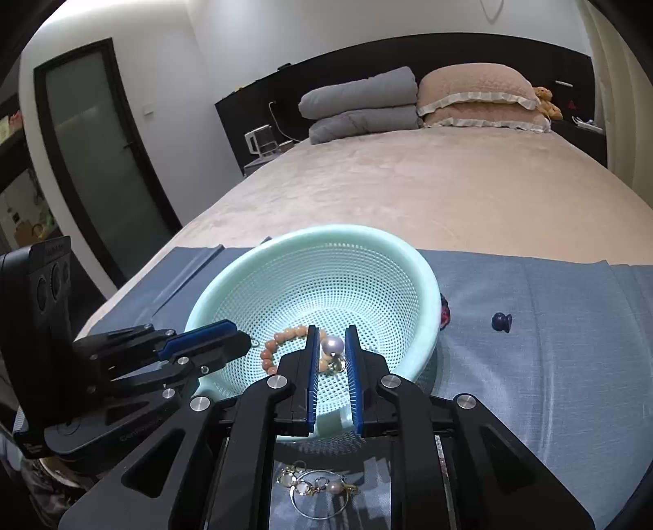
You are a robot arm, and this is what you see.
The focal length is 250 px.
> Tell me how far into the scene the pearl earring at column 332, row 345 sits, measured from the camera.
12.0 cm.
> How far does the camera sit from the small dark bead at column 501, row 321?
18.8 cm.
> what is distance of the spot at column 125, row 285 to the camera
53.7 cm.
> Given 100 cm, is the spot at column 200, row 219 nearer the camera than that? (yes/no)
Yes.
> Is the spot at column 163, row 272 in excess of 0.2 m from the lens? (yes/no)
Yes.
